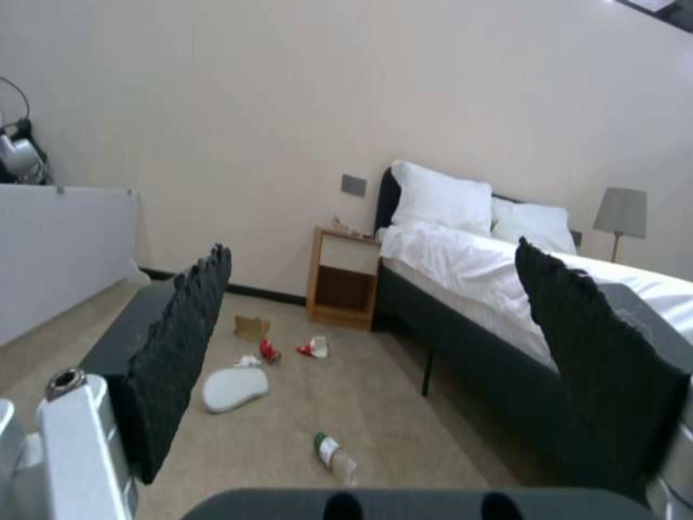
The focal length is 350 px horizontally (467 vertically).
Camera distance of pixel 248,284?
2.47m
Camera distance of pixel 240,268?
2.43m
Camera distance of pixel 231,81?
2.30m
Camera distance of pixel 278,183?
2.45m
